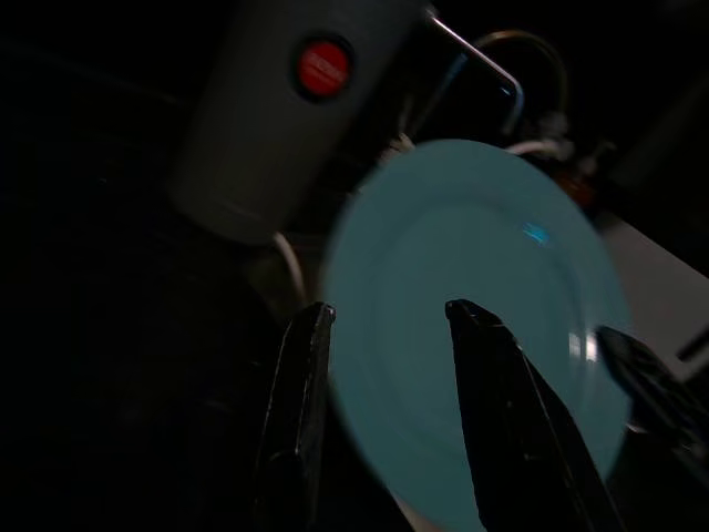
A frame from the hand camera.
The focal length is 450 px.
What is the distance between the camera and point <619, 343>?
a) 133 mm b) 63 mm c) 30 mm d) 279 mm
d) 279 mm
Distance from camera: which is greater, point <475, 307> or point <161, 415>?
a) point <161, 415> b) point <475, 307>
a) point <161, 415>
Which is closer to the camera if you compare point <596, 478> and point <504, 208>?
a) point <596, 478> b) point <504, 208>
a) point <596, 478>
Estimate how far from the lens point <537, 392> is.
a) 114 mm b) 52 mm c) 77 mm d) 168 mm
c) 77 mm
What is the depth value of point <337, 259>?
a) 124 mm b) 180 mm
b) 180 mm
